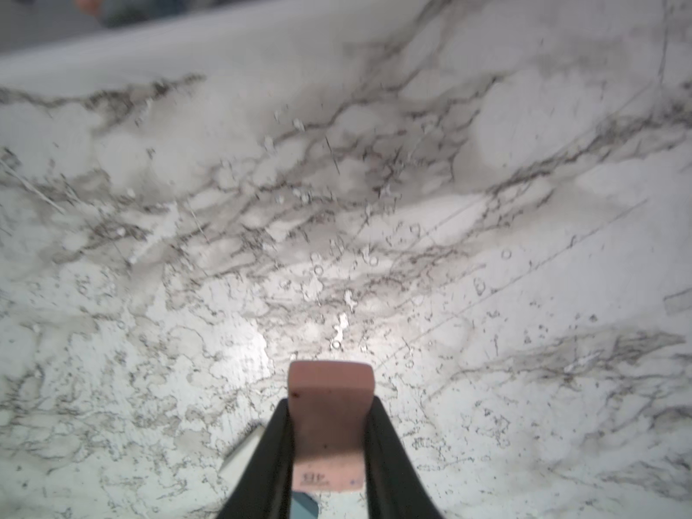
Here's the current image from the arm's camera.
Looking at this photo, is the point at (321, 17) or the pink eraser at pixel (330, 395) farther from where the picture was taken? the point at (321, 17)
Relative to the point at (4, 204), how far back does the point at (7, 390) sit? 3.2 centimeters
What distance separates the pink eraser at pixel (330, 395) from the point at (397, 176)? 11.7 centimeters
